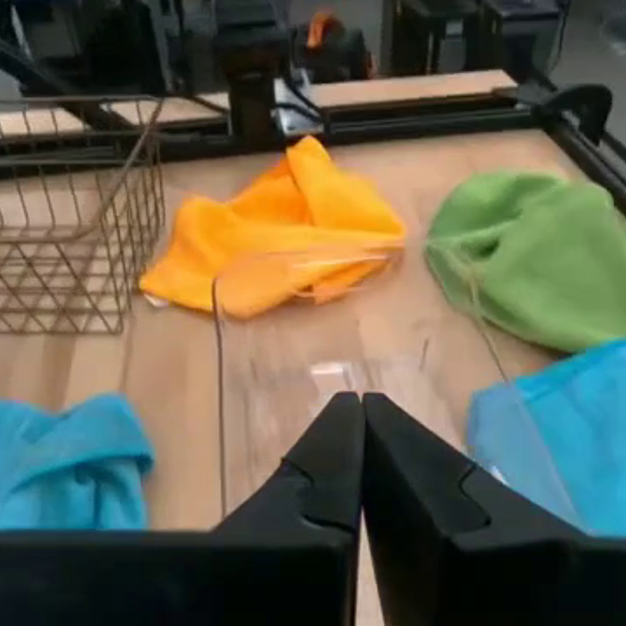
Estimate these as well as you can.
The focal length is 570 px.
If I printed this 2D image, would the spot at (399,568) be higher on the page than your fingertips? No
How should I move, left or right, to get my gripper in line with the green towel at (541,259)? Right
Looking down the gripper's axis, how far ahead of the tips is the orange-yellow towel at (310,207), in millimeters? Around 441 millimeters
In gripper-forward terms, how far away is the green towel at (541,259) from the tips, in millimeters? Around 337 millimeters
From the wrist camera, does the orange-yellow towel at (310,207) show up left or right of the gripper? Left
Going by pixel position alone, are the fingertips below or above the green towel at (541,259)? Below
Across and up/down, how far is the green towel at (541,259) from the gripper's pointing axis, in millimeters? 170 millimeters to the right, 59 millimeters down
